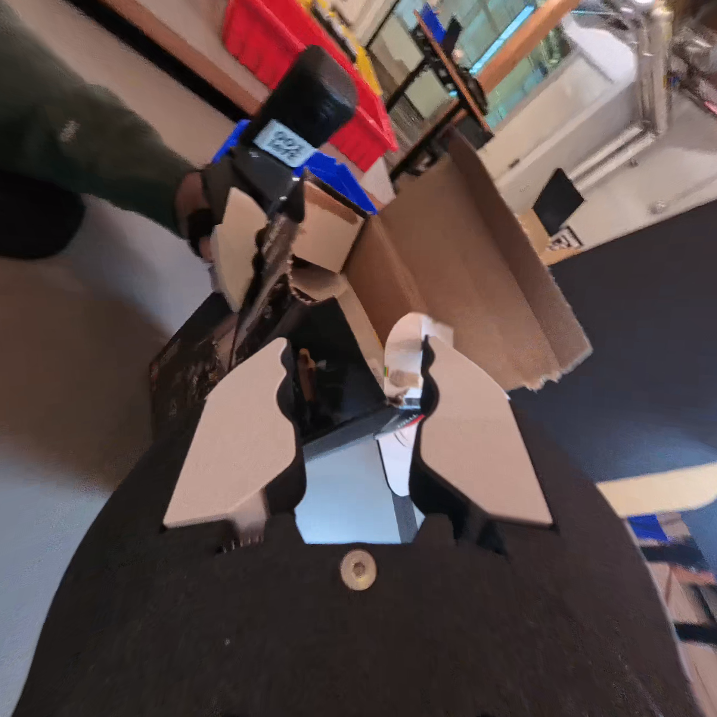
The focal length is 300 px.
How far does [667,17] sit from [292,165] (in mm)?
4744

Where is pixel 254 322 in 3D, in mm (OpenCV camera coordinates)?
(-57, -20, 166)

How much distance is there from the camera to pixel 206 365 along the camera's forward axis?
20.5 cm

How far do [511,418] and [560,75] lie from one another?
257.43 inches

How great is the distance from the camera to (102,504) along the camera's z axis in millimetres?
245

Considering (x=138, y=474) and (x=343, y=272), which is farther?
(x=343, y=272)

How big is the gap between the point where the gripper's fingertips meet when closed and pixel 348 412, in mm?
34

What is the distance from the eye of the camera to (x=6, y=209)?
0.881 ft

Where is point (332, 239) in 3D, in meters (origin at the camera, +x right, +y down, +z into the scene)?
(-0.017, -0.079, 0.200)

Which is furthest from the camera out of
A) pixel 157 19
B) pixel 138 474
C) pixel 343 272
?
pixel 157 19

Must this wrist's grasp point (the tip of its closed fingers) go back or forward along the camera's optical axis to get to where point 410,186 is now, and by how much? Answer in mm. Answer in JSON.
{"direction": "forward", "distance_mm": 47}

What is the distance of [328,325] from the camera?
0.438 ft

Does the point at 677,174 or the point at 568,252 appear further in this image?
the point at 677,174

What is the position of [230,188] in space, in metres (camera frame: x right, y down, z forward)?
(-0.087, -0.116, 0.205)

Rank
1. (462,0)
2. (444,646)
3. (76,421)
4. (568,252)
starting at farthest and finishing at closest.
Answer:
(462,0)
(568,252)
(76,421)
(444,646)

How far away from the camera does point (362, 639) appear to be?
0.042m

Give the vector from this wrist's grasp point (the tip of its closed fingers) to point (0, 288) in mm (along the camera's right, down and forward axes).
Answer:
(-306, -51, 113)

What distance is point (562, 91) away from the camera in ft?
13.955

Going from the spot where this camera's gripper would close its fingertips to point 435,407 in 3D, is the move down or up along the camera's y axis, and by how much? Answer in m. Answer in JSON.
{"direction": "down", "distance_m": 0.023}

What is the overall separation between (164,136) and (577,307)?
2.139 feet

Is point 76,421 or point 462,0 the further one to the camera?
point 462,0

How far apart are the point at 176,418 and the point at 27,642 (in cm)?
16.1

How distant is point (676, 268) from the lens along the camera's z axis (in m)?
0.367

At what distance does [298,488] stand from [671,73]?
6.091m

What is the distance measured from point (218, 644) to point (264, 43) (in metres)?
0.848

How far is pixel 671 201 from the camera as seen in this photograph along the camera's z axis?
11.879 feet

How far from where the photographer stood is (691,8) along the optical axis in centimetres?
286.0
